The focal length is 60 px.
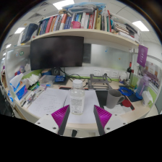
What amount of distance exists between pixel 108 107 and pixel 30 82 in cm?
63.2

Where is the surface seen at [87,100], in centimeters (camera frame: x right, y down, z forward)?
(3.7, 12.6, 39.5)

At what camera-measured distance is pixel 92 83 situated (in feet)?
2.065

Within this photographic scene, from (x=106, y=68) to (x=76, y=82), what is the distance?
0.590 m

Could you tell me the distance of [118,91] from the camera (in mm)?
329

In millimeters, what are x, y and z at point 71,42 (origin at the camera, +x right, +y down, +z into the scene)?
(-96, -360, 510)

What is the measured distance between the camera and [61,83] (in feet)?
1.934

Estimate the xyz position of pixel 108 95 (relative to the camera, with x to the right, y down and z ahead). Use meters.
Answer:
(0.145, 0.083, 0.316)

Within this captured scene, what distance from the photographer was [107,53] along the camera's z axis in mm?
632

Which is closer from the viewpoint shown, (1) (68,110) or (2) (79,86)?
(1) (68,110)

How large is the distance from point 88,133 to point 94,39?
1.455m

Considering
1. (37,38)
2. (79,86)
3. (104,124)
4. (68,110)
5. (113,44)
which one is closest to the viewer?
(104,124)

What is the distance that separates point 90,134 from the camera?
832mm

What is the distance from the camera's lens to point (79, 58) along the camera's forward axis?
0.601 metres

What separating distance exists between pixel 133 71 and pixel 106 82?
0.378m

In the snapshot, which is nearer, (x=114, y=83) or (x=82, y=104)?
(x=82, y=104)

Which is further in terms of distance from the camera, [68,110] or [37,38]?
[37,38]

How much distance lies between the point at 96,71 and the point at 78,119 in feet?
1.806

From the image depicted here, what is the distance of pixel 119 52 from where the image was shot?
605mm

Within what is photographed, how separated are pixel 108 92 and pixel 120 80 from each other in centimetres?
43.0

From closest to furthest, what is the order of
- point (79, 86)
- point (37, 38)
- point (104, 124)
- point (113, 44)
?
point (104, 124) → point (79, 86) → point (37, 38) → point (113, 44)

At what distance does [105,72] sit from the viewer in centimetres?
68.8

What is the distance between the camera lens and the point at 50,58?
53.0 cm
